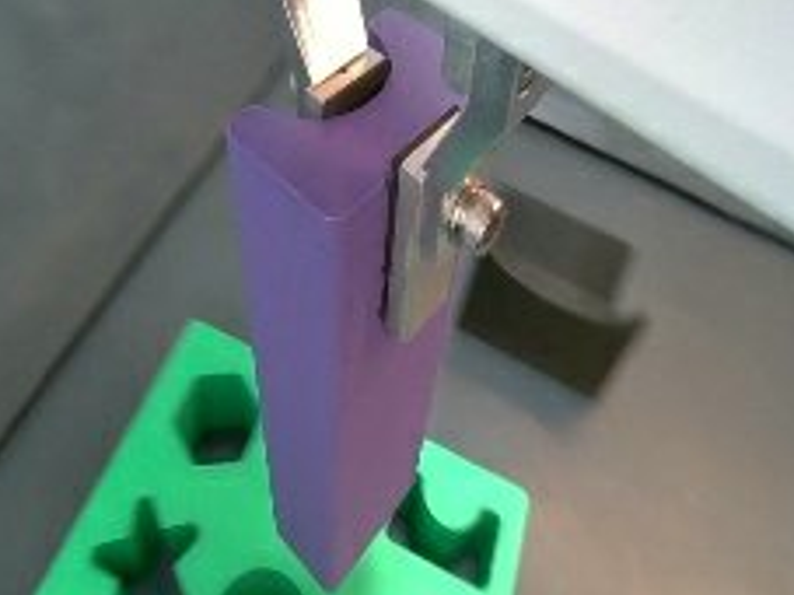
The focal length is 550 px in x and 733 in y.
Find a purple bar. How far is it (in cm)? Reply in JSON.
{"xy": [344, 404], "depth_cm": 15.9}
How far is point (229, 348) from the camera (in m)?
0.35
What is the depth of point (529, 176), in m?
0.53
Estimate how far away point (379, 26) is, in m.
0.15
